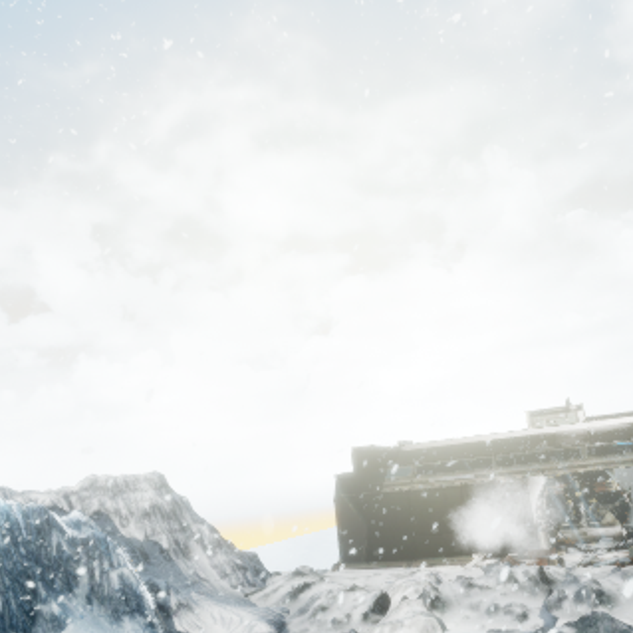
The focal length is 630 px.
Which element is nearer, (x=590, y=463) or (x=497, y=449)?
(x=590, y=463)

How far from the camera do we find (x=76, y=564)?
21408 mm

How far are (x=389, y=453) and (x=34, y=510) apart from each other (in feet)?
50.4

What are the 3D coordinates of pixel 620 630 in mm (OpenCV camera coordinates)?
(7855, 8041, 16501)

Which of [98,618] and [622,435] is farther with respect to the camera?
[622,435]

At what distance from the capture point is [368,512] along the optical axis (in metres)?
27.8

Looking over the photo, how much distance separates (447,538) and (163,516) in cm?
1128

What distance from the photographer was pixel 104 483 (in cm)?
2674

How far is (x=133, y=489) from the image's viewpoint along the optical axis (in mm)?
26849

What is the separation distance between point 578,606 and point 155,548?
48.9 ft

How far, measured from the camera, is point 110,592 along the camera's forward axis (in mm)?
20503

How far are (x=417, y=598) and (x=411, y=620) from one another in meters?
1.56

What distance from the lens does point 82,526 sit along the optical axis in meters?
23.6

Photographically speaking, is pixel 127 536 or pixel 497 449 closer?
pixel 127 536

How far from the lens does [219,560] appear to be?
25.7 m

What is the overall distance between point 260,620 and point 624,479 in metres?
13.2

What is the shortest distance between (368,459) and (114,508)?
1161 centimetres

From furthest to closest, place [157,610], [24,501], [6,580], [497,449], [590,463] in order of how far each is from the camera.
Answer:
[497,449] > [24,501] > [590,463] > [157,610] > [6,580]

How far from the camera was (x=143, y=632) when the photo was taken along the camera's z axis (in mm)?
19476

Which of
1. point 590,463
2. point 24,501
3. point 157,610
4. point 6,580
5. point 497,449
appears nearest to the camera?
point 6,580

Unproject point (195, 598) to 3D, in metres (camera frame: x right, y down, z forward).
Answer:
(-4.03, 9.60, 22.76)

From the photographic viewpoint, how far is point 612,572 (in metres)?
19.5

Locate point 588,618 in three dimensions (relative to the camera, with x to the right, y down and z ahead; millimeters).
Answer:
(7331, 8053, 17208)
